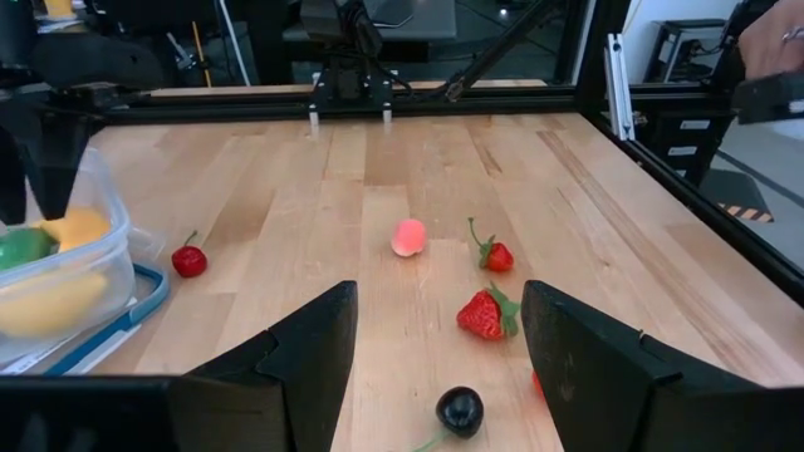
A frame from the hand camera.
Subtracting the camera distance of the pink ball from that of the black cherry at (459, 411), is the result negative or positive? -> Negative.
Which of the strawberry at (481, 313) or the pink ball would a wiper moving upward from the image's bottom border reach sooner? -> The strawberry.
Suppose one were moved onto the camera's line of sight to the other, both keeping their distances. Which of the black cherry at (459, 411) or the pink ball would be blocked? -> The pink ball.
